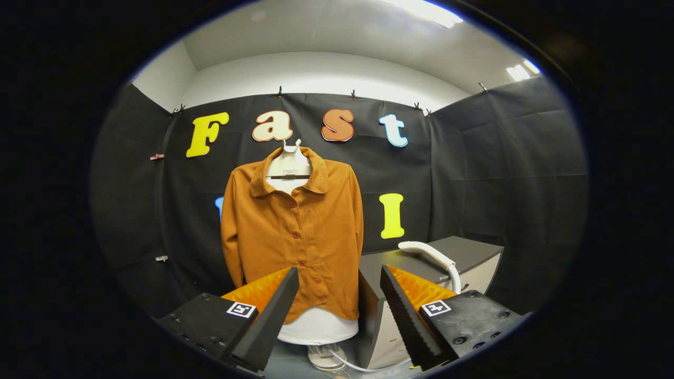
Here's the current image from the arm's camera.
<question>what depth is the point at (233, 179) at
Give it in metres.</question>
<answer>It's roughly 0.440 metres from the lens.</answer>
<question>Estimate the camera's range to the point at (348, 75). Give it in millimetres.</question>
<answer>1034 millimetres from the camera.</answer>
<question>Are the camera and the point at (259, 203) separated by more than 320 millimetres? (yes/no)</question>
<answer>yes</answer>
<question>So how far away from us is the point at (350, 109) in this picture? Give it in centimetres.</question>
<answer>Close to 98.7 centimetres.</answer>
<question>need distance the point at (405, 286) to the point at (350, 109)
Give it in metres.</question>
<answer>About 1.141 metres, straight-line.</answer>
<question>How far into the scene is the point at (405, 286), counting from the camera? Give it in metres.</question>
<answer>Close to 0.104 metres.</answer>
